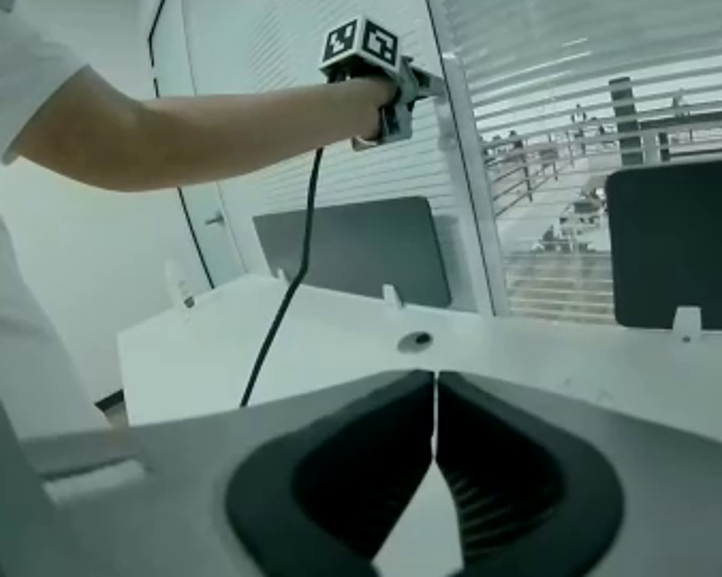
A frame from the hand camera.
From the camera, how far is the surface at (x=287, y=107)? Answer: 30.0 centimetres from the camera.
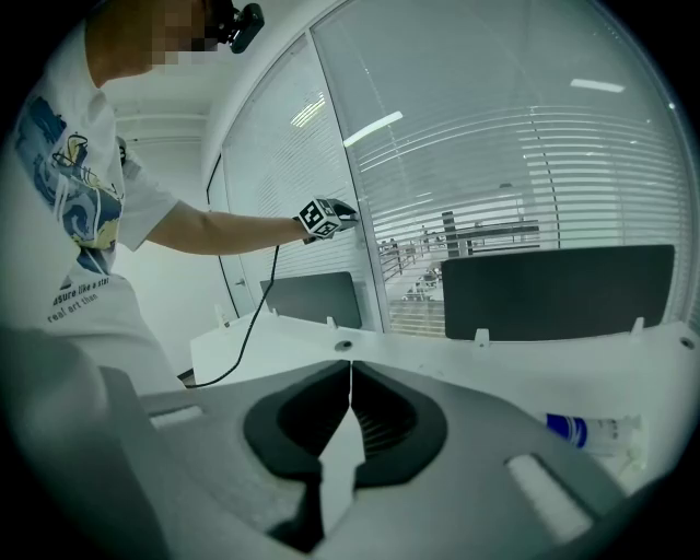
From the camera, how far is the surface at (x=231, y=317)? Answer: 201.3 centimetres from the camera.
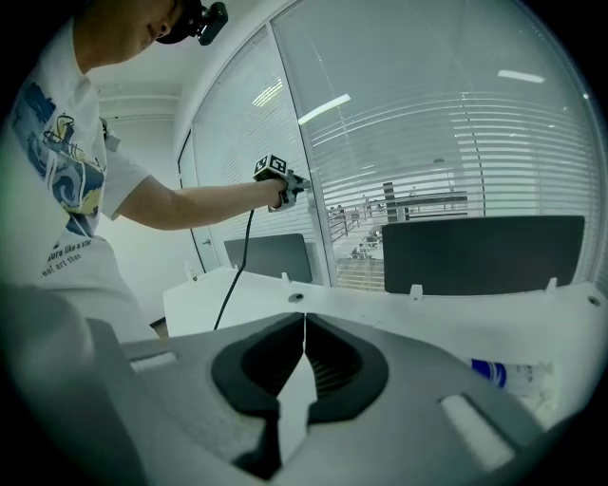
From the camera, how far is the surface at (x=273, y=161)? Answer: 36.4 centimetres from the camera.
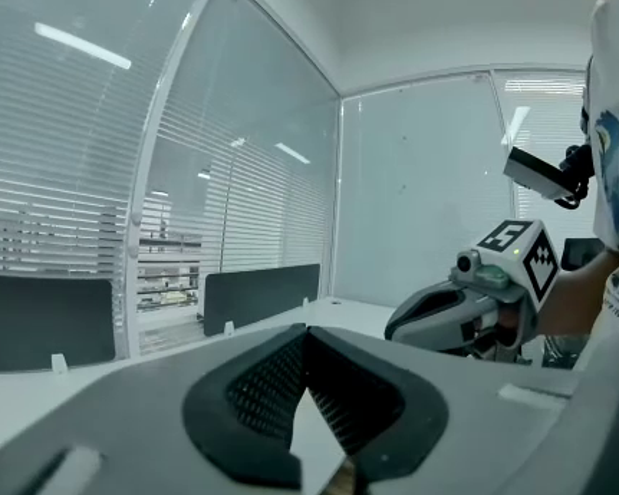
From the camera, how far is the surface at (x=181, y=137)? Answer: 61.6 centimetres from the camera.
